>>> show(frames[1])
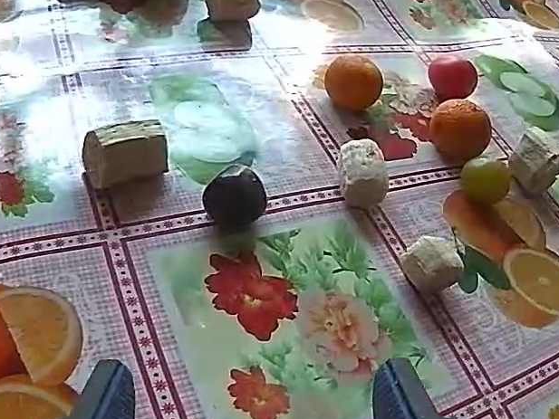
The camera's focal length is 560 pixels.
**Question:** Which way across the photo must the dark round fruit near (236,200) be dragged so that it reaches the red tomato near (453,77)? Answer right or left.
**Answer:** right

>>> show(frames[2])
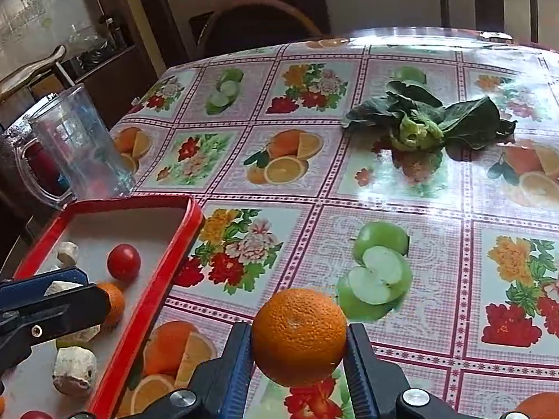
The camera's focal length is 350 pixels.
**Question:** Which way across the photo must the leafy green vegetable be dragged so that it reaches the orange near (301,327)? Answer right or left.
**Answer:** left

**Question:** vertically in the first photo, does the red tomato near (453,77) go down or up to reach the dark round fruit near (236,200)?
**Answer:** down

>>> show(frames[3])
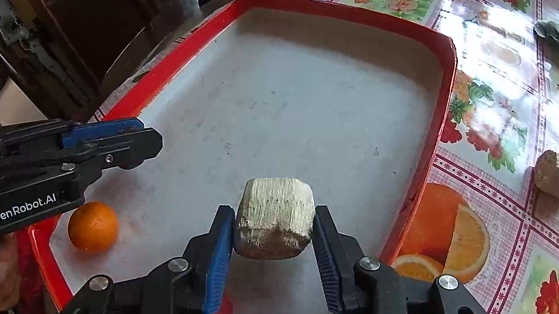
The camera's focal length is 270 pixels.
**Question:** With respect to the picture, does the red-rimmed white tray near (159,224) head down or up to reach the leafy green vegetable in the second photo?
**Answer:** up

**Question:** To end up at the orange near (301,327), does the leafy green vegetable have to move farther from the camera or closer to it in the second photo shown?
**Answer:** closer

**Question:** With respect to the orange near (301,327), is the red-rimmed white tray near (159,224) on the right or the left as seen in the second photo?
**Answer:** left

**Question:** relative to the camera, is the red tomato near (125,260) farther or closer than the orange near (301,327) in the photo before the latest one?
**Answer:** farther

